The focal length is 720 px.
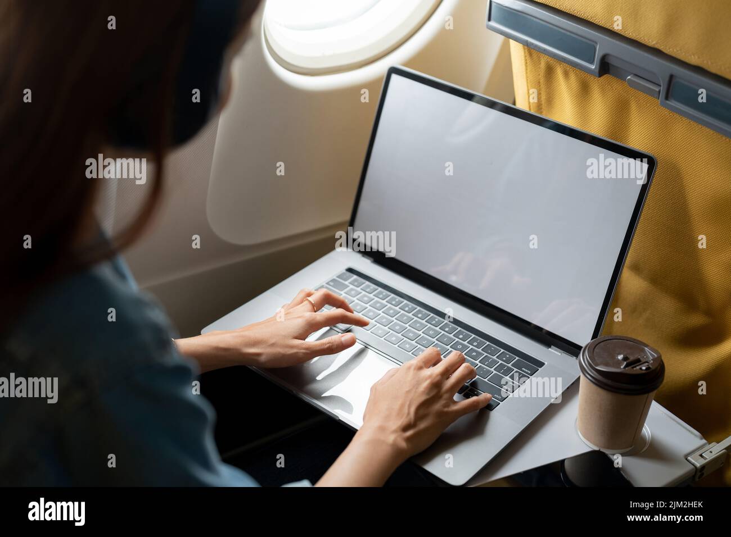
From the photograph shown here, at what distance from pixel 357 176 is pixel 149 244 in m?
0.42

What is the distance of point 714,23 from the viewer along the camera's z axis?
2.50ft

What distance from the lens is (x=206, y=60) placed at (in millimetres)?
572

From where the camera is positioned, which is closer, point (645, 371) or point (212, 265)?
point (645, 371)

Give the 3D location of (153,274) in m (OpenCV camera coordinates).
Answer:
(-0.34, 0.01, 1.17)

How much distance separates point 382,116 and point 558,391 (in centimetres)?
50

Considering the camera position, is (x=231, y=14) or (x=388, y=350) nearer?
(x=231, y=14)

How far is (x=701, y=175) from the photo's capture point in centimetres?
87

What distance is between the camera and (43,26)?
477 millimetres

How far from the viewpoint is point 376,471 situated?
2.60 feet

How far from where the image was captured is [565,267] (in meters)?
0.96

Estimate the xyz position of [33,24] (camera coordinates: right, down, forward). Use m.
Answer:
(-0.22, -0.16, 0.48)

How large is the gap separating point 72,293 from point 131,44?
18cm

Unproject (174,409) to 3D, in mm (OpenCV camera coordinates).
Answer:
(-144, 107, 547)

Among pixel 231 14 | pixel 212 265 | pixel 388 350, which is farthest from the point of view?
pixel 212 265

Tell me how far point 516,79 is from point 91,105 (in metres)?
0.76

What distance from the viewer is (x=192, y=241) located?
3.90 feet

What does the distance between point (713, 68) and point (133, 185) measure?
0.79m

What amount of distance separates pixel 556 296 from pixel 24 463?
689 millimetres

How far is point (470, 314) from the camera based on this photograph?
1.06 metres

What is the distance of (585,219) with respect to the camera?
3.09 feet

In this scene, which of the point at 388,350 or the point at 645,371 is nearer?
the point at 645,371

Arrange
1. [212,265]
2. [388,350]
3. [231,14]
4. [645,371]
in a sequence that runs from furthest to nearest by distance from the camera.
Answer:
[212,265]
[388,350]
[645,371]
[231,14]
